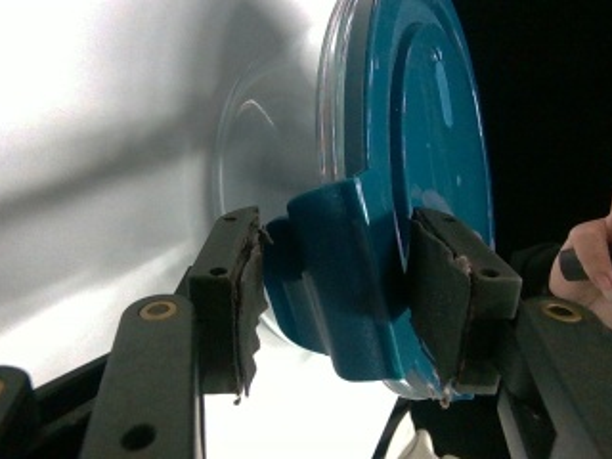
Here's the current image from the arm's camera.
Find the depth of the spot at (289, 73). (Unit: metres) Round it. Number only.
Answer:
0.19
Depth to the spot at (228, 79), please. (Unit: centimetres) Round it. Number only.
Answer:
15
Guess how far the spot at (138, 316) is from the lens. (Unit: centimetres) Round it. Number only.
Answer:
7
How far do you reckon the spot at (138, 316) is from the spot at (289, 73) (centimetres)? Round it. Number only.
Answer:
15
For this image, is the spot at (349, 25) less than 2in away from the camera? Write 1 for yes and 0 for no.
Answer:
0
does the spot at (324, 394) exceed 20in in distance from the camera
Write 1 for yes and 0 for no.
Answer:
0
